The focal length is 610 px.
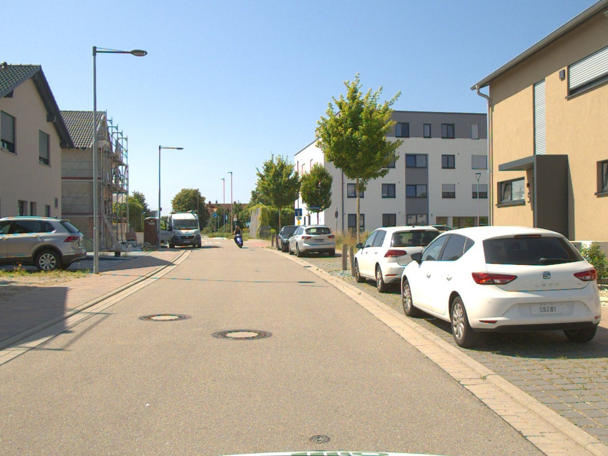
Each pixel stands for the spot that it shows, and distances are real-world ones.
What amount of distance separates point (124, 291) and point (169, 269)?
7159 millimetres

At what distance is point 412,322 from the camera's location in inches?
383

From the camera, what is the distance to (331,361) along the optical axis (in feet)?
22.9

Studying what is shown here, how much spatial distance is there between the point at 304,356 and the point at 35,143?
75.3 ft

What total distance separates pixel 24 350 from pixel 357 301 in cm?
683

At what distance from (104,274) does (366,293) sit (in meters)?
8.27

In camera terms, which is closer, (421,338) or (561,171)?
(421,338)

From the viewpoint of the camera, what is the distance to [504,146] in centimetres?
2121

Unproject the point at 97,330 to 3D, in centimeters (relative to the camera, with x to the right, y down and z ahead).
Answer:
(-301, 142, 896)

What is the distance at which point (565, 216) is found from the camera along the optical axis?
1686cm

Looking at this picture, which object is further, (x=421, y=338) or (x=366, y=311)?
(x=366, y=311)

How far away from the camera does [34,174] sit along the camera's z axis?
26218mm

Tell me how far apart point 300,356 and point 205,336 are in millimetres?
1811

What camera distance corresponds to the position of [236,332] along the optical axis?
8927 mm

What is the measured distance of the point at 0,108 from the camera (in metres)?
22.6

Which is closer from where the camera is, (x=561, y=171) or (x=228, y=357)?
(x=228, y=357)

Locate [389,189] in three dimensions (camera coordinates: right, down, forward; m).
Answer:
(8.56, -3.68, 61.07)

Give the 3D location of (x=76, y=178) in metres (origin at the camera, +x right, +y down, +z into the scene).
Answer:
(-13.45, -2.79, 36.37)

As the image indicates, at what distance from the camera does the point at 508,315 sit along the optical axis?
23.5ft

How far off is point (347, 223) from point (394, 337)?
5149cm

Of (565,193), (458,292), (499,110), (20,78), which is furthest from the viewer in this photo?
(20,78)

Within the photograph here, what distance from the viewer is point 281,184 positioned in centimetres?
4178

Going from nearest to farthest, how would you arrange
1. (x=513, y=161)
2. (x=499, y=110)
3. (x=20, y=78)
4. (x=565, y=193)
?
(x=565, y=193) → (x=513, y=161) → (x=499, y=110) → (x=20, y=78)
